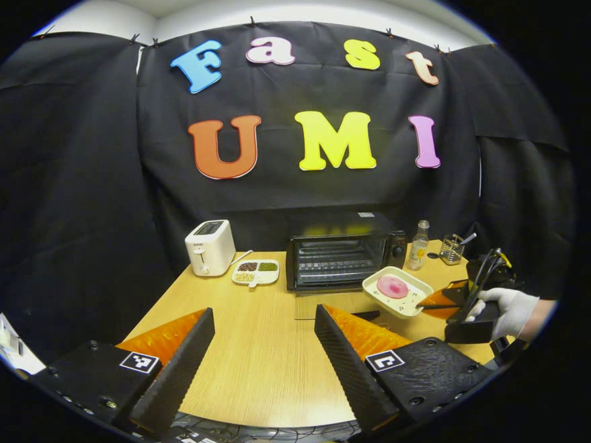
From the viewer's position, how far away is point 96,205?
501mm

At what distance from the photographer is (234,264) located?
0.73m

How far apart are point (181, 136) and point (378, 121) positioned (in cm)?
83.0

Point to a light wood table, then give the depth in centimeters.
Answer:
(255, 364), 32.9 centimeters

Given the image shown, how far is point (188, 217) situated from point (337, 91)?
0.89 metres

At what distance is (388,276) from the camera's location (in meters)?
0.43

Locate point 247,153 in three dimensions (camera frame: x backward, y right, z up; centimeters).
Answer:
(-79.3, -18.3, 30.6)

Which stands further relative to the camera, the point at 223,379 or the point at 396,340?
the point at 223,379

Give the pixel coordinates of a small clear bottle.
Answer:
[417,245]

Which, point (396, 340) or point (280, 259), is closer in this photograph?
point (396, 340)

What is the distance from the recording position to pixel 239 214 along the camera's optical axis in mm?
835

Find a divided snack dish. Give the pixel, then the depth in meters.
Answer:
(256, 271), 0.655 meters

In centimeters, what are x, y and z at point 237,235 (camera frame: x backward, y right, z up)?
(-85.7, -23.7, -6.6)

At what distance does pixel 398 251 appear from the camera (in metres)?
0.51

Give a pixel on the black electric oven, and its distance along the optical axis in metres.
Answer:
[343,250], 0.694 metres

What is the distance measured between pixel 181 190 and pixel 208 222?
7.94 inches

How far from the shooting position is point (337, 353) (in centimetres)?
9.7

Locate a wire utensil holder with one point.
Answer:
[451, 249]

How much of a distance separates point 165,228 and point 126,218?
20.5cm

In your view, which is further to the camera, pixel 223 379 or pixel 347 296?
pixel 347 296

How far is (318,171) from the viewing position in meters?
0.83

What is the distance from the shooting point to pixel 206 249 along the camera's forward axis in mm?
599

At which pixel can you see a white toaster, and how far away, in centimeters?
[209, 247], 60.0 centimeters
